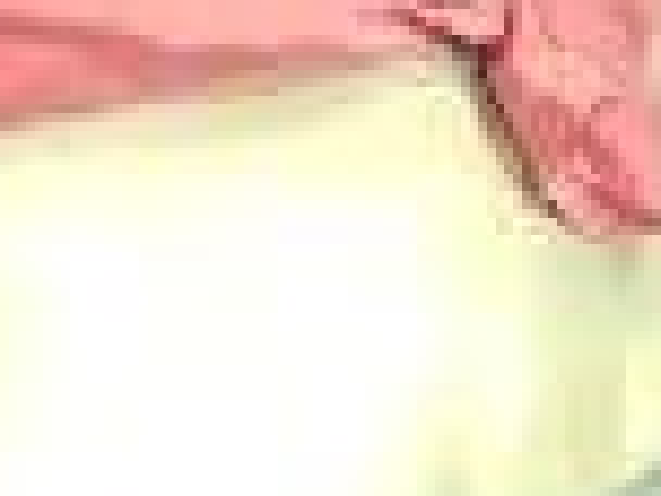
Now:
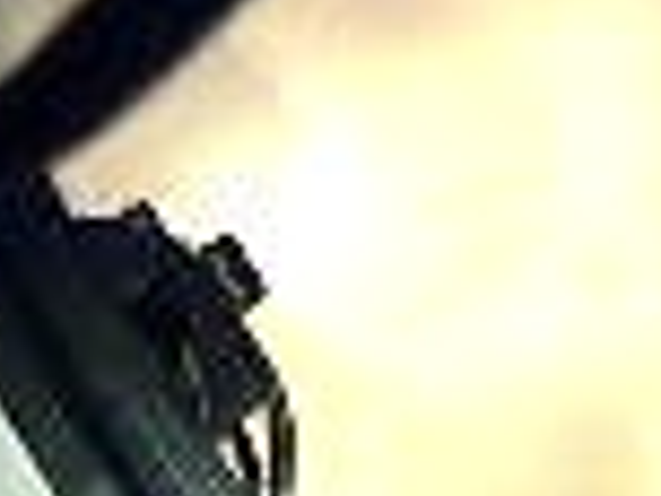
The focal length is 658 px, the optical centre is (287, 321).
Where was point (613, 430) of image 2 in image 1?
[224, 446]
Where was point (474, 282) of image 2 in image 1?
[117, 327]
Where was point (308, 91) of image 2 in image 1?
[28, 208]
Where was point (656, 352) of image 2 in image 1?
[256, 397]
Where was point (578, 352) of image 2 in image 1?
[192, 384]
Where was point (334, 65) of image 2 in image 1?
[44, 196]
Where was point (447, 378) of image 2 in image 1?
[98, 383]
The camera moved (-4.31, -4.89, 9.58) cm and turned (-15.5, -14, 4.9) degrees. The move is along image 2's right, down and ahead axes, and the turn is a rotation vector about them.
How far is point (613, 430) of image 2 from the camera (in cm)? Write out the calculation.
In image 1: (224, 446)
Lens distortion: too large to triangulate
Estimated depth ≈ 15.4 cm
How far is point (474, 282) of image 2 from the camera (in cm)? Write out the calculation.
In image 1: (117, 327)
Lens distortion: small
Without the rotation = (117, 327) rotated by (15.5, 14, -4.9) degrees = (273, 155)
Shift in x = 273 - 474 = -201 px
Pixels from centre = 273 - 287 = -14 px
Depth = (focal length · move right - pixels from centre · move ahead) / shift = (658 · (-4.31) - (-14) · 9.58) / (-201) = (-2835.98 - (-134.12)) / (-201) = -2701.86 / (-201) = 13.4 cm
